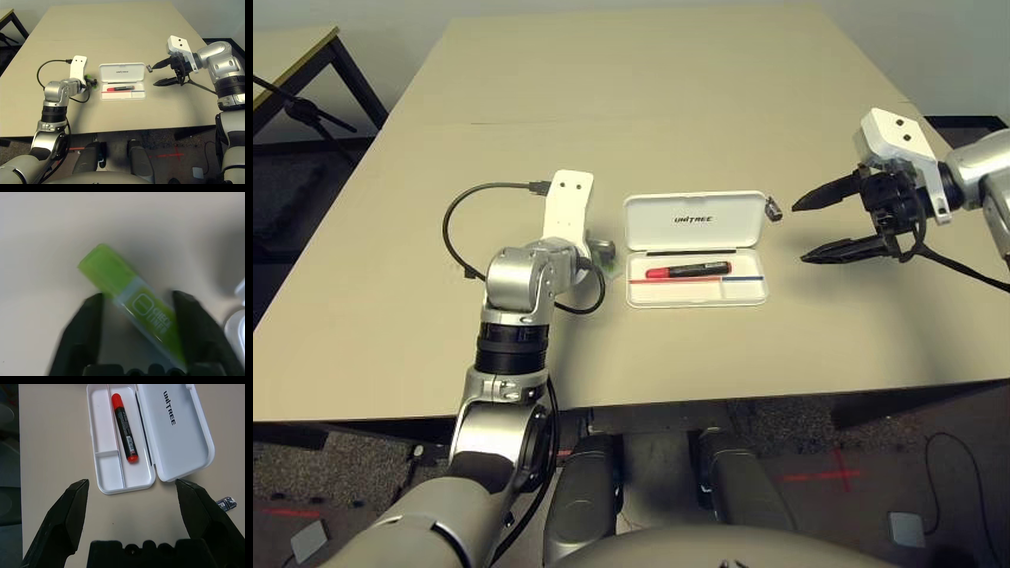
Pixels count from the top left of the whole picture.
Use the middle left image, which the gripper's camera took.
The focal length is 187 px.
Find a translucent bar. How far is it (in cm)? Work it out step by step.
Pixel: (132, 306)
Endpoints: (89, 252), (180, 344)
Apparent size = √((180 − 89)² + (344 − 252)²) = 129 px
Actual size ≈ 8.4 cm
Depth = focal length × actual size ÷ apparent size = 187 × 8.4 ÷ 129 = 12.2 cm
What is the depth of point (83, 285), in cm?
13.3
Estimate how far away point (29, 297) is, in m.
0.133
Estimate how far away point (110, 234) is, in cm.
14.0
